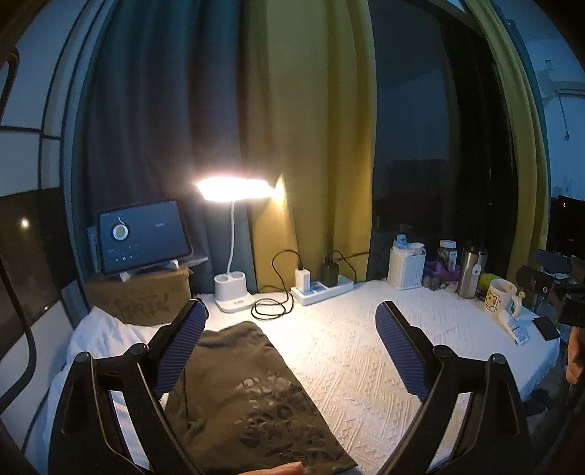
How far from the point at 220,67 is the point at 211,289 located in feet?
1.984

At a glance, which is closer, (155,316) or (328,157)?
(155,316)

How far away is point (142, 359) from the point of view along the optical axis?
0.060 m

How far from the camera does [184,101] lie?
41.9 cm

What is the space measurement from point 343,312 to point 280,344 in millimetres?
199

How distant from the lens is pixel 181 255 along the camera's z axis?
504 mm

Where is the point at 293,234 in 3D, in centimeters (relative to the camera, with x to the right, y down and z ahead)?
(0.9, -2.2, 59.3)

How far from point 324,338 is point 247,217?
1.153ft

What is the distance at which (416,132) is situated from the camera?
0.724 meters

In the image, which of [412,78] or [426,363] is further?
[412,78]

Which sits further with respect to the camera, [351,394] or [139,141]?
[139,141]

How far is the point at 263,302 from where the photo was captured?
61.5 cm

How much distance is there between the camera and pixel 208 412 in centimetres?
24.2

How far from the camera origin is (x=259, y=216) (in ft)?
1.903

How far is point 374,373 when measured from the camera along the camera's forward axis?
346 mm

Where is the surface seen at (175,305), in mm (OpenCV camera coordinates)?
(-276, 151, 478)

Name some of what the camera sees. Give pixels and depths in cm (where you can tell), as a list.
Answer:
- white mug [499,296]
- cardboard box [141,297]: 42.8 cm
- white desk lamp [234,190]: 48.8 cm
- rumpled white cloth [98,339]
- folded olive garment [253,398]: 28.0 cm
- steel tumbler [472,272]: 48.2 cm

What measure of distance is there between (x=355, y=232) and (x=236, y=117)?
0.448 m
